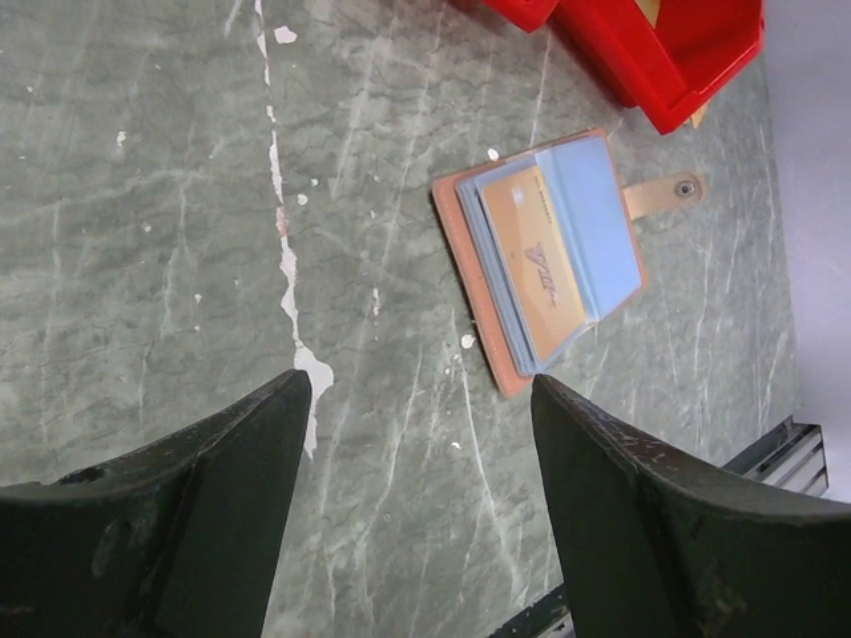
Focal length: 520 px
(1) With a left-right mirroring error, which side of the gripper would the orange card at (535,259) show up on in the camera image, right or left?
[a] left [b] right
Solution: [a] left
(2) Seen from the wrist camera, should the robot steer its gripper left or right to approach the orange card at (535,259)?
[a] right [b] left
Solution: [a] right
